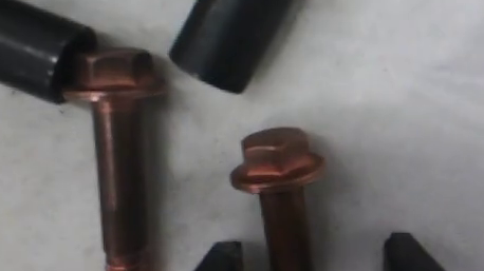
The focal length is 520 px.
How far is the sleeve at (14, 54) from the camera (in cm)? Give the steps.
Physical span ≈ 1.7 cm
Endpoints: (4, 83), (33, 6)
Span in the image = √((33 − 4)² + (83 − 6)²) = 82 px
Depth = focal length × physical span ÷ span in the image = 520 × 1.7 ÷ 82 = 10.8 cm
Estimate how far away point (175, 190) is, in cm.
12.2
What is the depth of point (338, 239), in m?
0.12
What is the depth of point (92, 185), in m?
0.12
